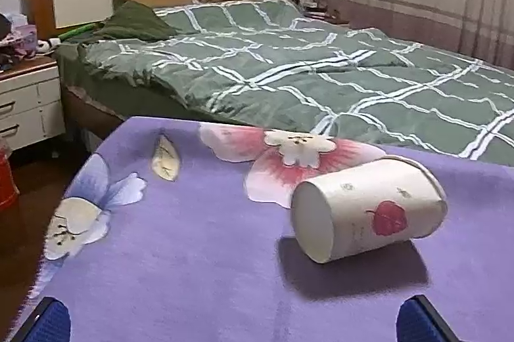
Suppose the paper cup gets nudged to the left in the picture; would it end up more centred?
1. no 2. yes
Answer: 2
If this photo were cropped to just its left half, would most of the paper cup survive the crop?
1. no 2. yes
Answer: 1
